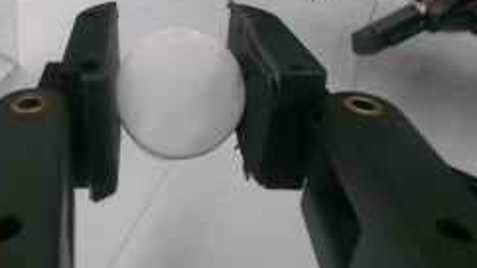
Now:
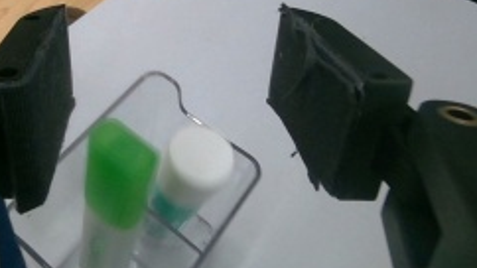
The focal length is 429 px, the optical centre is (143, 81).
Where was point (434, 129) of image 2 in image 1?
on the gripper
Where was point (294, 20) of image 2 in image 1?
on the gripper
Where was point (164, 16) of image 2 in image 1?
out of view
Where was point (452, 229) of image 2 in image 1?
on the gripper
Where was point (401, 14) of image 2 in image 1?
out of view
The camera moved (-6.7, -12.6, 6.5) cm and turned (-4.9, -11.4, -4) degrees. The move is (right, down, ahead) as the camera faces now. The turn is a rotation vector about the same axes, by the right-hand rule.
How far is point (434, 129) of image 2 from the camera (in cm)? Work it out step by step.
In image 1: it moves with the camera, so can't triangulate
Depth ~ 7.1 cm
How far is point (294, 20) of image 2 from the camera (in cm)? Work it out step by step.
In image 1: it moves with the camera, so can't triangulate
Depth ~ 10.8 cm
